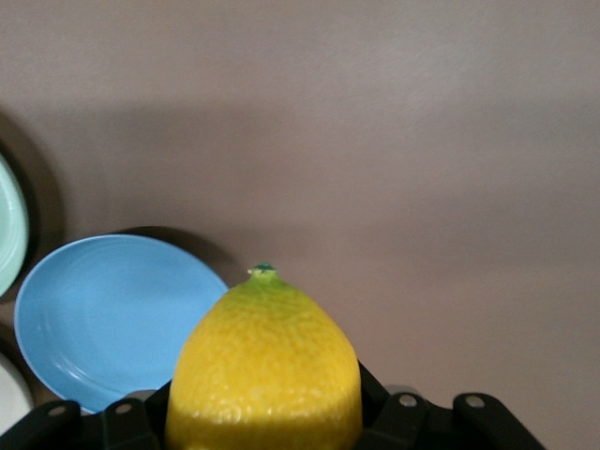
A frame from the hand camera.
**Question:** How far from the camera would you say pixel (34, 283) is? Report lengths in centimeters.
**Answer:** 30.0 centimetres

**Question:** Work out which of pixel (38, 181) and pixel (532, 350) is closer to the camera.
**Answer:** pixel (38, 181)

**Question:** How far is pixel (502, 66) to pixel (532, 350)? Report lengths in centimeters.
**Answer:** 28.9 centimetres

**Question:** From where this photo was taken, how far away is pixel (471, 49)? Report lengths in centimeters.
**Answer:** 28.1 centimetres

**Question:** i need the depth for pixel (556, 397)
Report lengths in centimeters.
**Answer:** 40.5 centimetres

